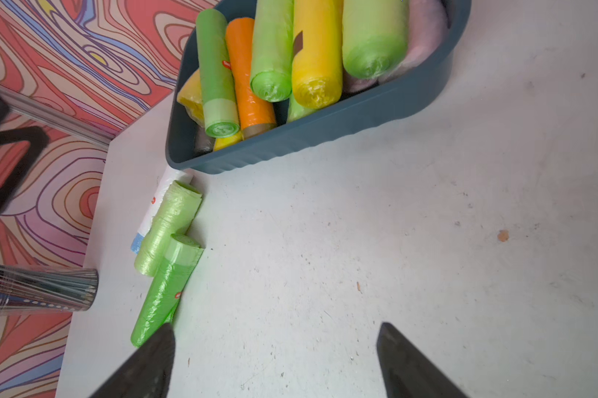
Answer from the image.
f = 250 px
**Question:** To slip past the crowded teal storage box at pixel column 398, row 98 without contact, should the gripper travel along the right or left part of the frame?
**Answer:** left

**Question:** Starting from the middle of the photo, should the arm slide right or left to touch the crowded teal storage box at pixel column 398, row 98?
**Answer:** right

